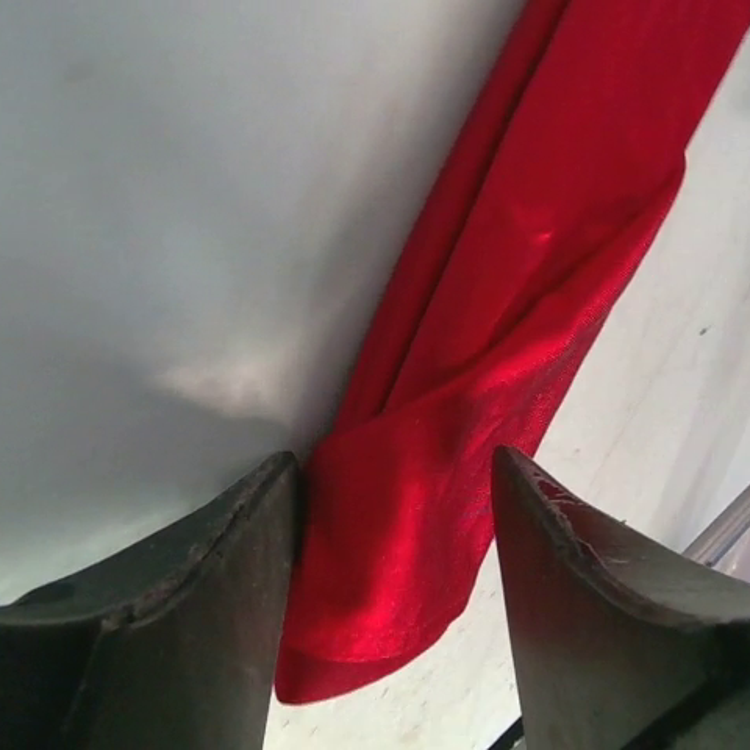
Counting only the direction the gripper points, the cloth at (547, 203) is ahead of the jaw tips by 4 centimeters.
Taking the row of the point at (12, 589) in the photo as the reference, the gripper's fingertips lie above it.
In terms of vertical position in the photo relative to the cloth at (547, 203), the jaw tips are further down.
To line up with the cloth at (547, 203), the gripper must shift right.
